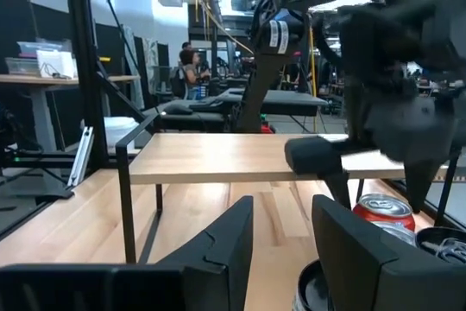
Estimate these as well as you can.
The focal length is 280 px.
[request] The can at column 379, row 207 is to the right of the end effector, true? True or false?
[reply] true
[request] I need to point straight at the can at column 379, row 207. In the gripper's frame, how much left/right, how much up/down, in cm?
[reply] 11.7 cm right and 10.1 cm down
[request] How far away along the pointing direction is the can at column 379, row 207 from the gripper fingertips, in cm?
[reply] 16.5 cm
